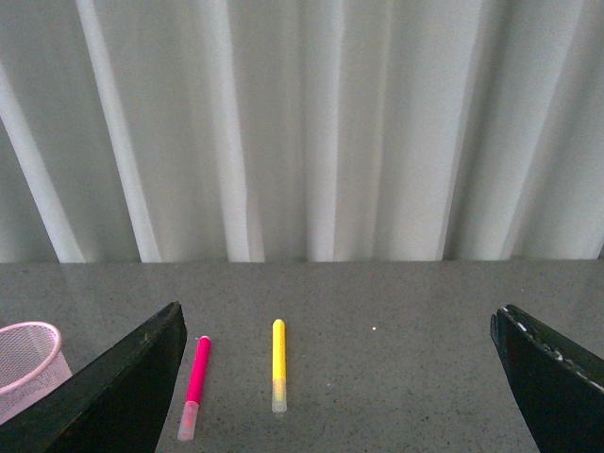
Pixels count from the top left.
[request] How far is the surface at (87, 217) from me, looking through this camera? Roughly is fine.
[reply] 640 mm
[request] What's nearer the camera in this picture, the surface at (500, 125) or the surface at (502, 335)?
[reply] The surface at (502, 335)
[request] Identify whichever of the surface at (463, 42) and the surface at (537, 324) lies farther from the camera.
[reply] The surface at (463, 42)
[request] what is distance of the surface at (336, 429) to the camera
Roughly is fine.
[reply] 379 mm
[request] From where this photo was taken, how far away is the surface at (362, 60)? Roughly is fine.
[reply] 514 mm
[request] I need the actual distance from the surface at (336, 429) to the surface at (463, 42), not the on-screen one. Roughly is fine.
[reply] 494 mm
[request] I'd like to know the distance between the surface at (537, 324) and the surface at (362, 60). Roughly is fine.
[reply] 498 mm
